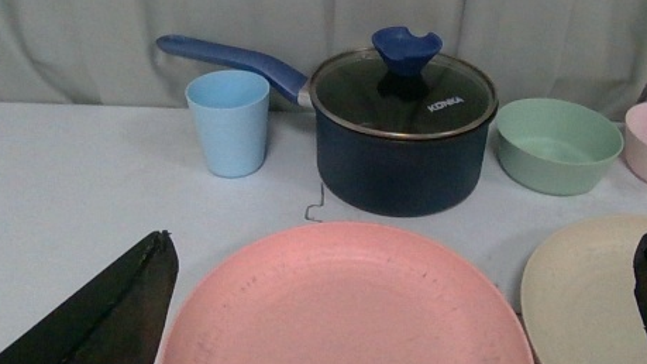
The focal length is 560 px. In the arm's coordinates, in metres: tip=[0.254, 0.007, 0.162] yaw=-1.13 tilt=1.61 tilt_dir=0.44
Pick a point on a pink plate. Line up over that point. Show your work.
Pink plate: pixel (346, 342)
Going straight down, the gripper lands: below the picture
Offset right in the picture ≈ 0.003 m
Offset up in the picture ≈ 0.187 m
Picture right, in the arm's axes = (cos(yaw), sin(yaw)) = (cos(-1.13), sin(-1.13)) = (0.427, -0.904)
Picture up, in the arm's axes = (-sin(yaw), cos(yaw)) = (0.904, 0.427)
Move = offset right · picture right + offset up · picture up = 0.003 · (0.427, -0.904) + 0.187 · (0.904, 0.427) = (0.170, 0.077) m
New position = tip + move = (0.254, 0.007) + (0.170, 0.077) = (0.424, 0.084) m
Distance to move = √(0.170² + 0.077²) = 0.187 m
Lined up before moving (within 0.02 m)? 0.187 ≥ 0.02, so no
